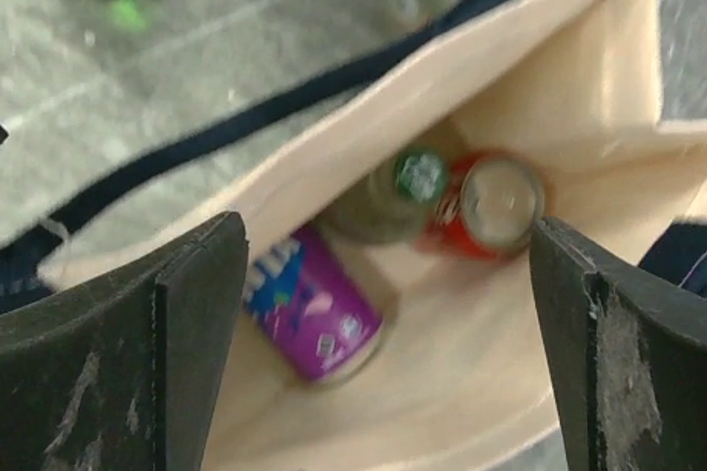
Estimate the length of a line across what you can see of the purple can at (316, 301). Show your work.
True size ≈ 5.9 cm
Edge pixels: (268, 338), (348, 278)
Size in the image = √((348 − 268)² + (338 − 278)²) = 100 px
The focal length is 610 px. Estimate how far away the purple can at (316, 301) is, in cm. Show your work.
Depth = focal length × true size / size in the image = 610 × 5.9 / 100 = 36.0 cm
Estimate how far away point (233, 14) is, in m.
0.432
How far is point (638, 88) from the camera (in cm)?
22.7
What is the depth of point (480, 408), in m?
0.248
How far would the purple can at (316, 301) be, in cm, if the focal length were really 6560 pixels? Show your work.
Depth = focal length × true size / size in the image = 6560 × 5.9 / 100 = 387.0 cm
